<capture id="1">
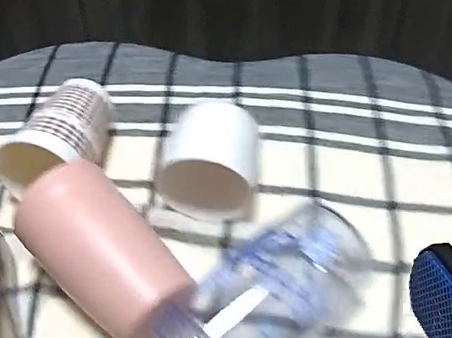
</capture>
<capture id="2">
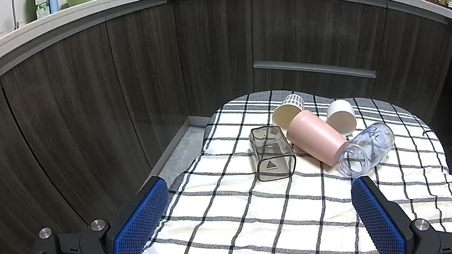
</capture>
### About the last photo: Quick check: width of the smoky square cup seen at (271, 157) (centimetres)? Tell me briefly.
6.7 cm

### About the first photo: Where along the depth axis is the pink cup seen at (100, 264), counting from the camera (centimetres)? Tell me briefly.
Close to 27.7 cm.

